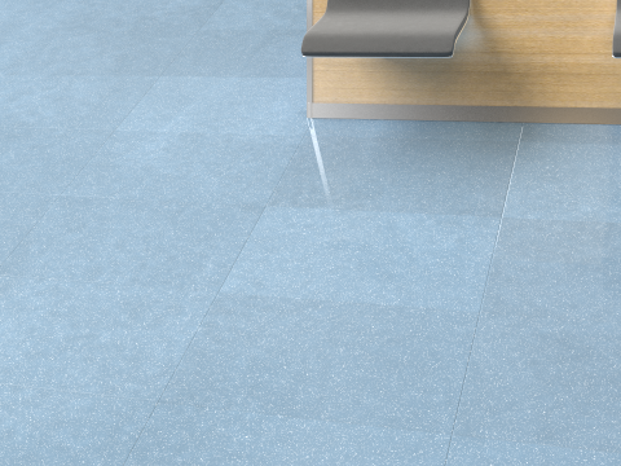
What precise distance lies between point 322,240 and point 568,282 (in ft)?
2.41

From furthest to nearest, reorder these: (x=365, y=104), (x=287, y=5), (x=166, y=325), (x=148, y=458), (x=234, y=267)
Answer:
(x=287, y=5)
(x=365, y=104)
(x=234, y=267)
(x=166, y=325)
(x=148, y=458)

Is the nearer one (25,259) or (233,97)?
(25,259)

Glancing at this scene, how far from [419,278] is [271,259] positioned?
0.45m

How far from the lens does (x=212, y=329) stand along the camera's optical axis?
10.3 ft

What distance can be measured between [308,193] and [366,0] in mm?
765

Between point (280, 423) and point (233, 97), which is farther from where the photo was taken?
point (233, 97)

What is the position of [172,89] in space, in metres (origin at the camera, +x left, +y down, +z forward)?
(0.55, -0.57, 4.54)

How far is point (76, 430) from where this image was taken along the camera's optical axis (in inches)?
111

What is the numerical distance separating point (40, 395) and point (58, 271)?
23.8 inches

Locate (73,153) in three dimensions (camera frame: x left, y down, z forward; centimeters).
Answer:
(87, -29, 415)

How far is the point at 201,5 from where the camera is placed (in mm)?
5345

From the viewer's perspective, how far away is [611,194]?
3.55m

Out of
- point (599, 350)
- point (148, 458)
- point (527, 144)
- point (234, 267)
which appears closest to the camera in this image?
point (148, 458)

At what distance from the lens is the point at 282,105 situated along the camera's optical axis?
4.32 metres

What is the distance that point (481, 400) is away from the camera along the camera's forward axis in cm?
279

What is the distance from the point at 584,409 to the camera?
2.73 meters

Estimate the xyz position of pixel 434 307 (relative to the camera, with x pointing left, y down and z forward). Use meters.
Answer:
(-0.33, 0.20, 3.13)

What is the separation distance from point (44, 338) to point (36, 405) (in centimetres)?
30

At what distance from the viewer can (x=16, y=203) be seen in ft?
12.6

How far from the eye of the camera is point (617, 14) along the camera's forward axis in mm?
3739

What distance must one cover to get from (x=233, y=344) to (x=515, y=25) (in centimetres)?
161

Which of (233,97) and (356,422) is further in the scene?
(233,97)
